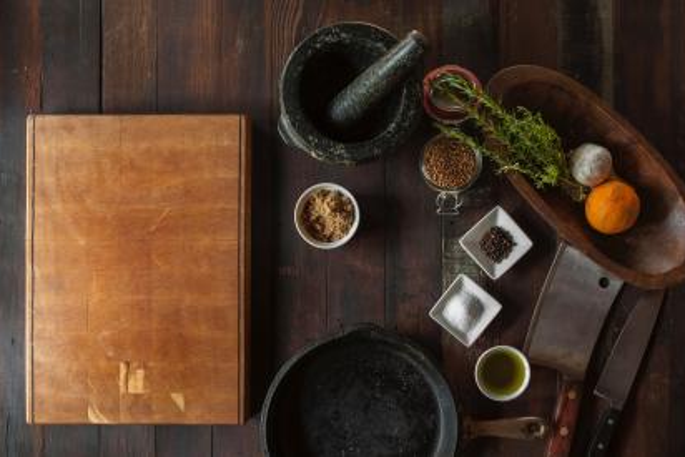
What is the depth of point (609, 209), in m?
1.126
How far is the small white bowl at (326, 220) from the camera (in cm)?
120.9
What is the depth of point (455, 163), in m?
1.212
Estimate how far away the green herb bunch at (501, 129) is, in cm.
112.7
